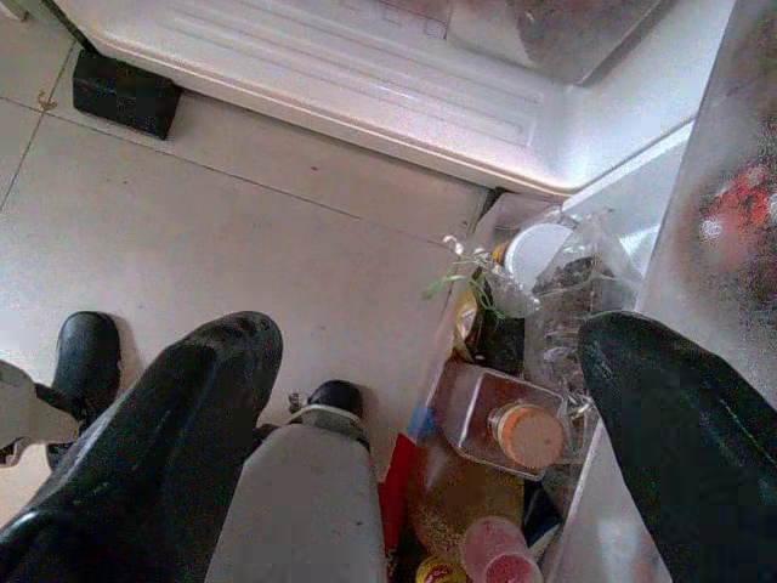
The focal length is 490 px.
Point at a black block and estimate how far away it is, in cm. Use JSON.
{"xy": [125, 91], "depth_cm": 58.7}
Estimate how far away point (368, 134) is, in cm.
56.5
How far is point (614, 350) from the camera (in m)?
0.09
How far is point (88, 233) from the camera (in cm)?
61.5
